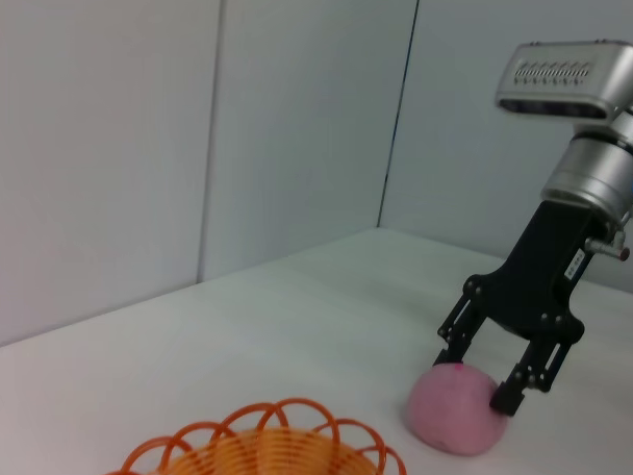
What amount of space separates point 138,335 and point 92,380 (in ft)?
0.249

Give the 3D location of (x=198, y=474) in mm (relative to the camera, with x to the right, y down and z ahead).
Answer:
(-58, 118, 315)

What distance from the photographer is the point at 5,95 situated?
1.367 feet

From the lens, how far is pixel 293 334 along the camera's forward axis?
21.39 inches

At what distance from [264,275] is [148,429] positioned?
0.305m

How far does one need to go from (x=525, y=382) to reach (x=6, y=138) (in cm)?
37.0

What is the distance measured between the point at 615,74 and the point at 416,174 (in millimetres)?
527

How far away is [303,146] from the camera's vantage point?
0.715 meters

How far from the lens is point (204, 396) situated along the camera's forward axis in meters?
0.433

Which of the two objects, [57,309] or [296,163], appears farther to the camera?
[296,163]

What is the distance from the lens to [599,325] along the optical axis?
0.667m

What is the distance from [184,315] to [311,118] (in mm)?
281

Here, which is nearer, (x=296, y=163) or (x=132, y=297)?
(x=132, y=297)

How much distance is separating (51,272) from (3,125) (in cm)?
11.7

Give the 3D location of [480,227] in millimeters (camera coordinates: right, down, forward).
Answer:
(226, -14, 878)

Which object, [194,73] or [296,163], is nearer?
[194,73]

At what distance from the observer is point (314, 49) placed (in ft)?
2.254

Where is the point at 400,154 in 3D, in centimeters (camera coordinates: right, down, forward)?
(12.0, -11.9, 90.9)

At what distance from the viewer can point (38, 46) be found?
42.6cm

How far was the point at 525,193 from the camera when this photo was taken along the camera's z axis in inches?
33.17

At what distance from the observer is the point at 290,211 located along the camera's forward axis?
732 millimetres

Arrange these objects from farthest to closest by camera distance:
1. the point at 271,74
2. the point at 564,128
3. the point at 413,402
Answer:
1. the point at 564,128
2. the point at 271,74
3. the point at 413,402

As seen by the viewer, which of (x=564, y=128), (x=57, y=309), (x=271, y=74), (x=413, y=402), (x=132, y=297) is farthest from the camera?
(x=564, y=128)
